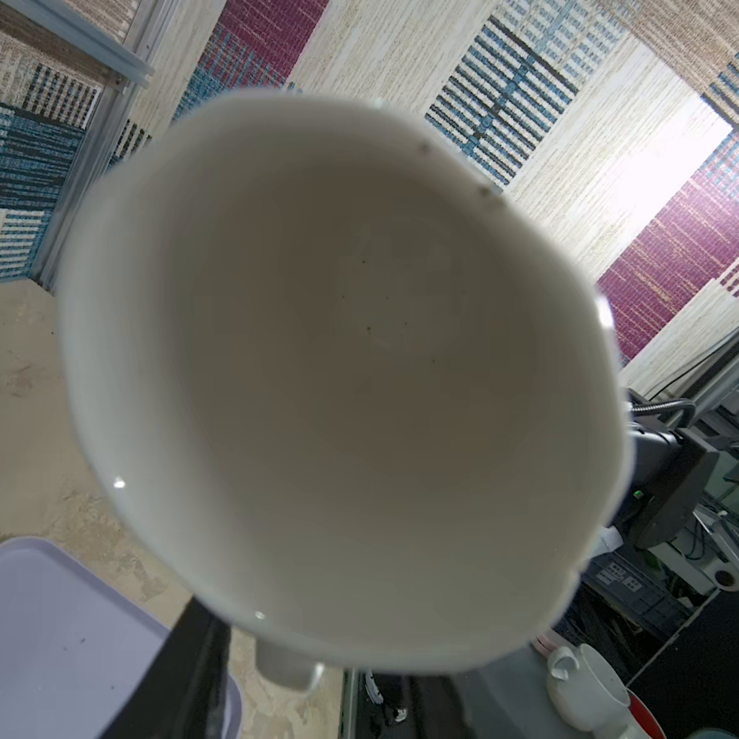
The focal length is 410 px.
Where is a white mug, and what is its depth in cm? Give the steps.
Location: (587, 691)
Edge pixels: (553, 702), (614, 671)
Apparent size = √((614 − 553)² + (702 − 671)²) = 68 px
Physical size ≈ 11.4 cm
Distance from the camera = focal length × physical size / apparent size = 410 × 11.4 / 68 = 68.7 cm
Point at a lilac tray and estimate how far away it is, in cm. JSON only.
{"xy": [29, 648], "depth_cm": 33.8}
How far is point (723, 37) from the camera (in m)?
0.540
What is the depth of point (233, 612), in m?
0.064
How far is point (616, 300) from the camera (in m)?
0.651
